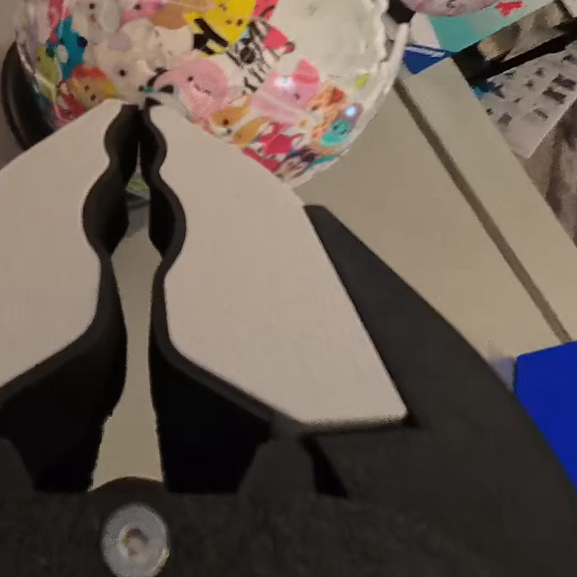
Distance (the point at <518, 371>, the point at <386, 316>) (cm) = 39.6
estimated 3D distance, the point at <423, 111> to the point at <544, 186> (cm) = 305.0
greater camera distance (the point at <518, 371>, the point at <544, 186>) = point at <544, 186>
the point at <244, 269> observed depth (cm) = 8.5
the point at <244, 269> to the point at <352, 91> dist (cm) = 8.6
lens-to-point at <386, 316> distance (cm) = 8.4
deeper of the point at <352, 91> and the point at <423, 111> = point at <423, 111>
